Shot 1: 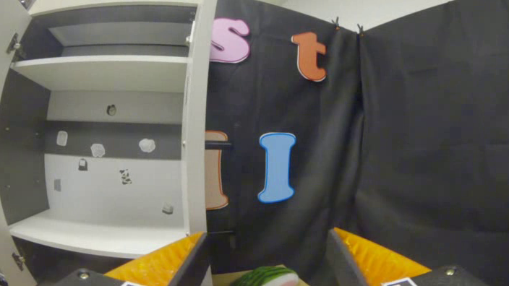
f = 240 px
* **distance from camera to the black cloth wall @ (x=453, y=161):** 23.0in
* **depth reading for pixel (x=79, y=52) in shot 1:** 21.1in
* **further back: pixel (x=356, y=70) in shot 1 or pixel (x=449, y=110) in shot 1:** Pixel (x=356, y=70) in shot 1
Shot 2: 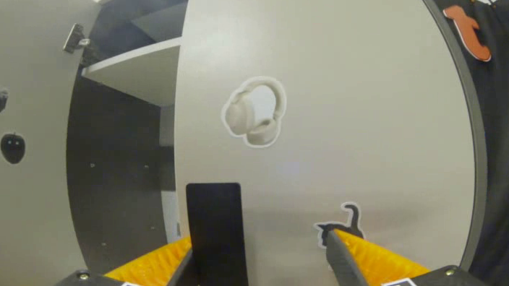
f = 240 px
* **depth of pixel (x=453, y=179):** 5.2in
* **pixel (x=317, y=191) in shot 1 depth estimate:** 37.2in
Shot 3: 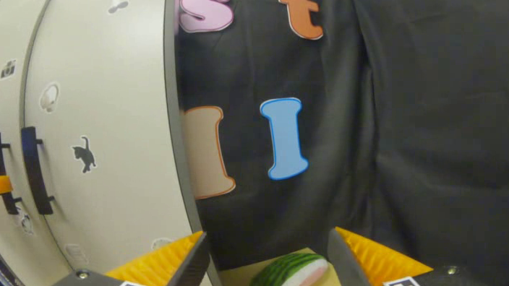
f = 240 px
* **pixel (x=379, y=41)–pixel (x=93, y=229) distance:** 43.9in
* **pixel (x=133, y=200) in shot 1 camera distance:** 27.3in
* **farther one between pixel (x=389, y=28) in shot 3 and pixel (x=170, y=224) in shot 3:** Pixel (x=389, y=28) in shot 3
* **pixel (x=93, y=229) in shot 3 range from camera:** 10.8in
